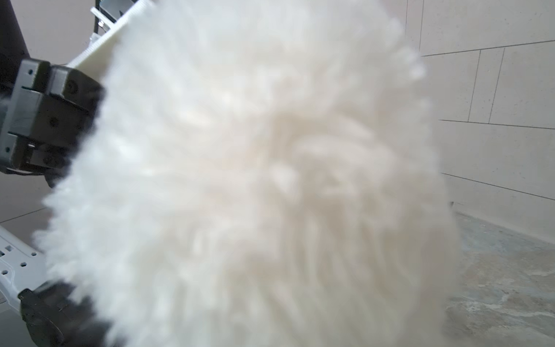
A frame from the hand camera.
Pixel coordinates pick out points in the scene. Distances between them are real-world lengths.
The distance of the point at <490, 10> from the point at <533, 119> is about 20.3 centimetres.
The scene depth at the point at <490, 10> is 47.4 centimetres.
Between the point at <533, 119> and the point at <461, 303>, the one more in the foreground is the point at <461, 303>.
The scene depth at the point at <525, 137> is 47.4 centimetres.
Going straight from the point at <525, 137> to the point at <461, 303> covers 32.9 centimetres.
